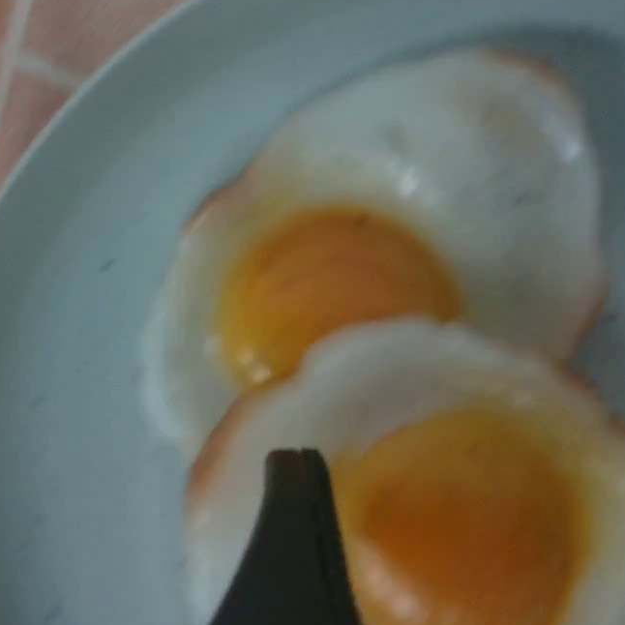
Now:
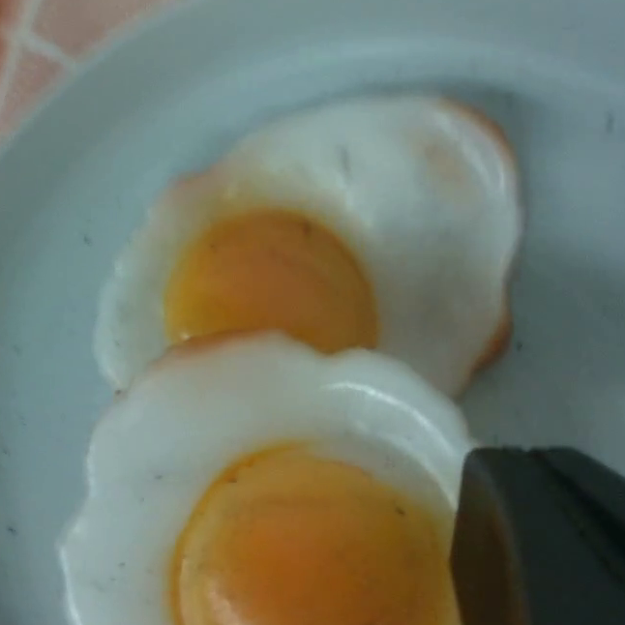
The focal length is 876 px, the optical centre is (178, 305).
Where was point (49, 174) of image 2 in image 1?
[61, 213]
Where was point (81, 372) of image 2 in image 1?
[121, 430]
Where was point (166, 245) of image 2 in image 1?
[211, 278]
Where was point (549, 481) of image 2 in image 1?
on the gripper
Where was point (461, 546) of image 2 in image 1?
on the gripper
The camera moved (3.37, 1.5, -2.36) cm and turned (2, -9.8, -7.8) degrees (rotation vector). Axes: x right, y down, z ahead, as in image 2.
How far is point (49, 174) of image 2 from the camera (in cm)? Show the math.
Same point in image 1: (61, 213)
Lens distortion: small
Without the rotation = (61, 213) rotated by (-2, 9.8, 7.8) degrees = (223, 240)
Parallax in x = 223 - 49 = 174 px
Pixels from centre = 223 - 178 = 45 px
Depth = (focal length × move right - pixels from centre × move ahead) / parallax = (876 × 3.37 - 45 × (-2.36)) / 174 = (2952.12 - (-106.2)) / 174 = 3058.32 / 174 = 17.6 cm
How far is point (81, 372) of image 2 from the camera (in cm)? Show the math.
Same point in image 1: (121, 430)
Lens distortion: small
Without the rotation = (121, 430) rotated by (-2, 9.8, 7.8) degrees = (252, 463)
Parallax in x = 252 - 81 = 171 px
Pixels from centre = 252 - 178 = 74 px
Depth = (focal length × move right - pixels from centre × move ahead) / parallax = (876 × 3.37 - 74 × (-2.36)) / 171 = (2952.12 - (-174.64)) / 171 = 3126.76 / 171 = 18.3 cm
